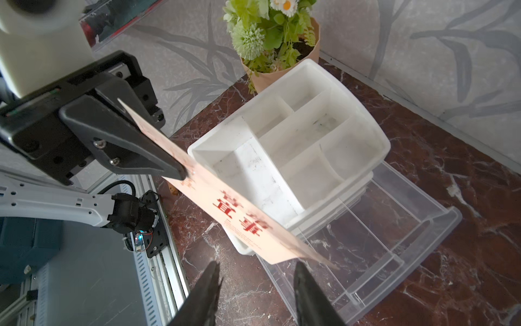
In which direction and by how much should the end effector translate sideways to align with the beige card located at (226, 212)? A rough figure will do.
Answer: Left by 2 centimetres
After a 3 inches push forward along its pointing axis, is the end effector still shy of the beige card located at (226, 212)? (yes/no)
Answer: No
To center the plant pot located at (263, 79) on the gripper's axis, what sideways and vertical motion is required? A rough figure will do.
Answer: Right by 2 centimetres / up by 6 centimetres
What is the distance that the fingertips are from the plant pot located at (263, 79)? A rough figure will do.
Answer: About 42 centimetres
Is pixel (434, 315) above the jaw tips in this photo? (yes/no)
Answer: No
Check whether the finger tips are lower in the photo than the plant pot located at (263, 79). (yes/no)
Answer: Yes
